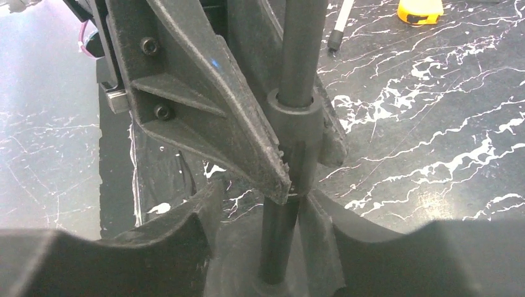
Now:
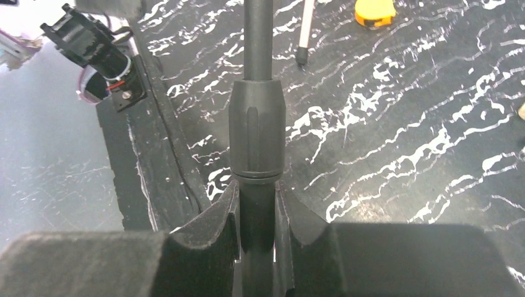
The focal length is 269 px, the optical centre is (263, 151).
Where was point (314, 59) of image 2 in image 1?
[347, 47]
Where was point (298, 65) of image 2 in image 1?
[329, 51]
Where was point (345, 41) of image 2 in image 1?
[383, 34]
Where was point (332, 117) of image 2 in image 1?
[361, 108]
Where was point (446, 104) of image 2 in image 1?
[492, 113]
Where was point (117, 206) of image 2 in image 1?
[98, 169]
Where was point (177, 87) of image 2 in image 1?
hidden
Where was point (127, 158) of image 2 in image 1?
[120, 119]
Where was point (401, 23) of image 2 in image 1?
[447, 25]
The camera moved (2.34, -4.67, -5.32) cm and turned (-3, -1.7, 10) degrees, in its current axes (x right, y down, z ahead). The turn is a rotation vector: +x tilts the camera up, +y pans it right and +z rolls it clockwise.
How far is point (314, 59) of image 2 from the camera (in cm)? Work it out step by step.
Same point in image 1: (347, 47)
Lens distortion: small
With the camera's turn undone = (347, 47) rotated by (3, 1.7, -10) degrees = (337, 15)
Parallax in y = 15 − 59 = -44 px
Pixels from centre = 15 − 151 = -136 px
Depth = (focal length × move down − pixels from centre × move ahead) / parallax = (269 × (-4.67) − (-136) × (-5.32)) / (-44) = (-1256.23 − 723.52) / (-44) = -1979.75 / (-44) = 45.0 cm
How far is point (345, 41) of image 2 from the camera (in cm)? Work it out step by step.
Same point in image 1: (383, 34)
Lens distortion: small
With the camera's turn undone = (383, 34) rotated by (3, 1.7, -10) degrees = (372, -6)
Parallax in y = -6 − 41 = -47 px
Pixels from centre = -6 − 151 = -157 px
Depth = (focal length × move down − pixels from centre × move ahead) / parallax = (269 × (-4.67) − (-157) × (-5.32)) / (-47) = (-1256.23 − 835.24) / (-47) = -2091.47 / (-47) = 44.5 cm
